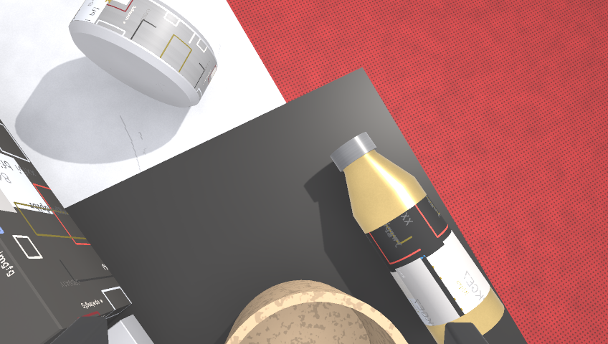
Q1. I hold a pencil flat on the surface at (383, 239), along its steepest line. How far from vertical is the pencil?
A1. approximately 33°

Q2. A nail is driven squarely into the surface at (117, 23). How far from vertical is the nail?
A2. approximately 1°

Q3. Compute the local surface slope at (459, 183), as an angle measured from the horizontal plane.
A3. approximately 0°

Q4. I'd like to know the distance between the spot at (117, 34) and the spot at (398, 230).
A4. approximately 19.4 cm

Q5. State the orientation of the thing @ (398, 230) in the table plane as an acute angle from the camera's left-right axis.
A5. approximately 57°

